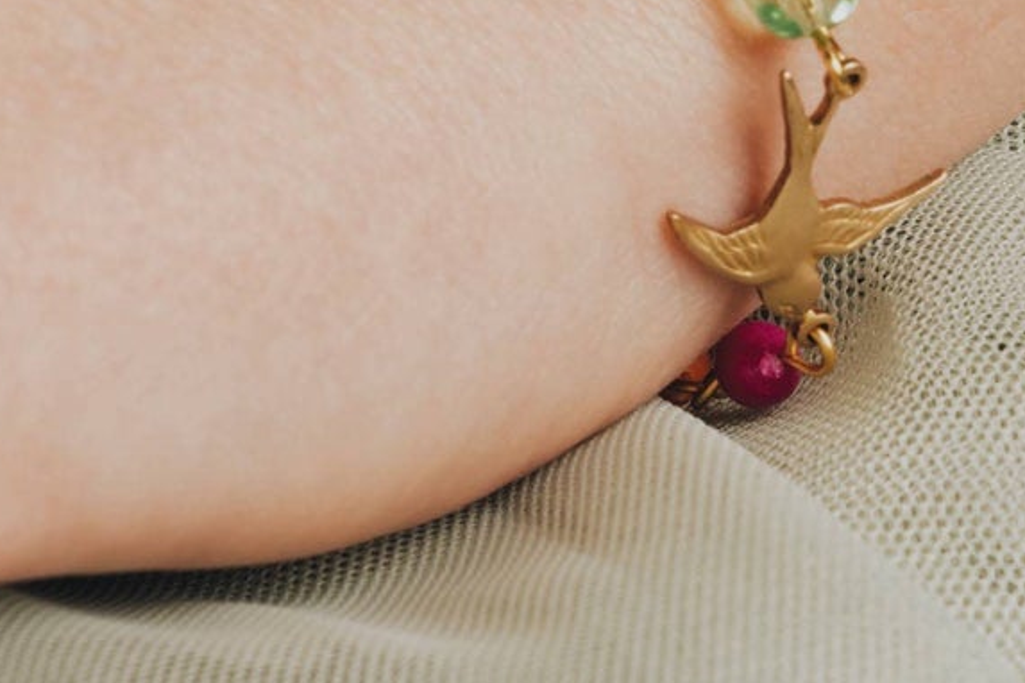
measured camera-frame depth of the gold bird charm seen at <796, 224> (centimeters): 22.0
